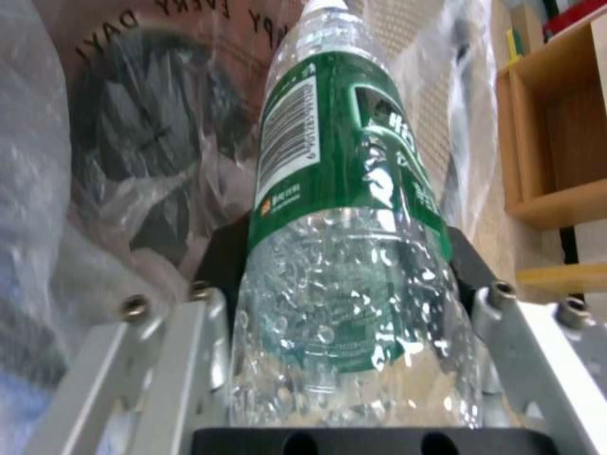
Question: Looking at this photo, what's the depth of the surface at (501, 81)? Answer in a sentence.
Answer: The camera sees the surface at (501, 81) at a depth of 109.5cm.

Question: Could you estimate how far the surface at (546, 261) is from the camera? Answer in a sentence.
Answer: From the look of it, the surface at (546, 261) is 115.4cm from the camera.

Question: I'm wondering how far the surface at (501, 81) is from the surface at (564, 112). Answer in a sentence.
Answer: distance from the surface at (564, 112) to the surface at (501, 81) is roughly 25.6cm

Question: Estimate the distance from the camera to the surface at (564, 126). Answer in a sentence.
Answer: Relative to the camera, the surface at (564, 126) sits at a depth of 111.2cm.

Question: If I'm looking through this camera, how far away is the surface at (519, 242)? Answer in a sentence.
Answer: Looking through the camera, the surface at (519, 242) is about 105.2cm away.

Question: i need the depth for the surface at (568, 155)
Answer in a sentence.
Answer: The distance from the camera to the surface at (568, 155) comes out to 109.3cm.

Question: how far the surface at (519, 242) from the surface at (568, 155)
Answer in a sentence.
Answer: A string stretched from the surface at (519, 242) to the surface at (568, 155) would measure 31.0cm.

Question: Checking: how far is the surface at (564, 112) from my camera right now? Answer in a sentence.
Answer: From the look of it, the surface at (564, 112) is 111.6cm from the camera.

